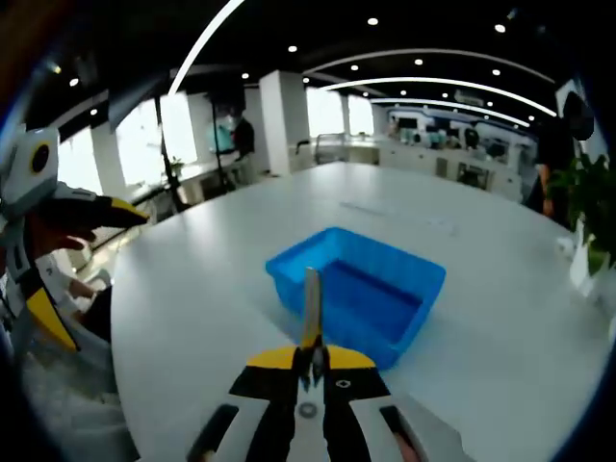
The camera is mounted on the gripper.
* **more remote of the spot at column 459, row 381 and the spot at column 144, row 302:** the spot at column 144, row 302
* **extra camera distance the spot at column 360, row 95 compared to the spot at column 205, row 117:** 51.5 in
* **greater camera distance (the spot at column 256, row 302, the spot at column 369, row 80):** the spot at column 369, row 80
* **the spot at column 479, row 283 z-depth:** 8.9 in
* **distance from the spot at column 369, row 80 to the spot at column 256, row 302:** 199.3 in
